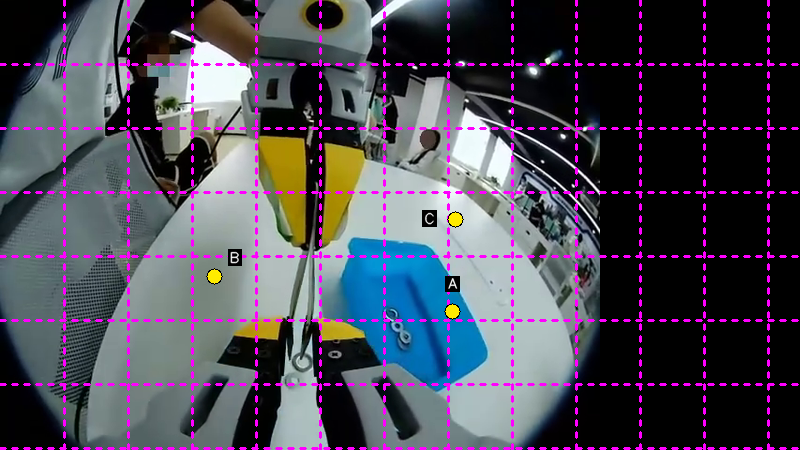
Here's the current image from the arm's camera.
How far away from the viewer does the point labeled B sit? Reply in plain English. Roughly 198 millimeters.
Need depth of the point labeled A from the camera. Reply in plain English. The point labeled A sits about 158 millimeters away.
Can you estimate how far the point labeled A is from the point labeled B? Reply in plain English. It's about 268 millimeters.
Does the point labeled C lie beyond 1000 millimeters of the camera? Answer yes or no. no
